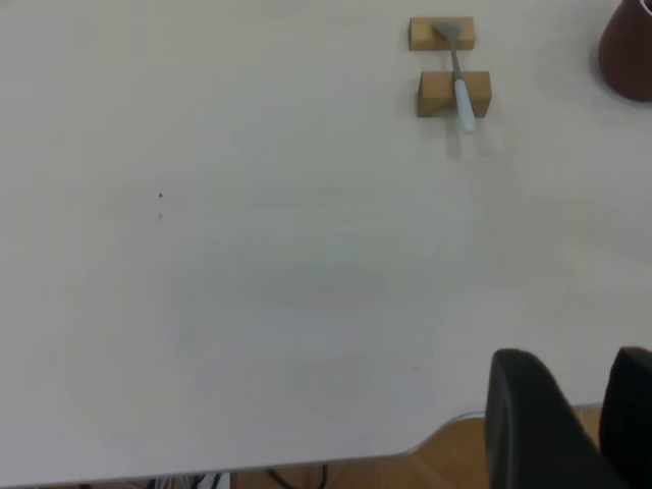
the surface at (503, 242) ↔ the surface at (372, 289) distance ... 12.0 centimeters
the surface at (356, 241) depth from viewpoint ... 53.3 centimeters
distance from the surface at (85, 347) to the surface at (85, 338) ... 0.8 centimeters
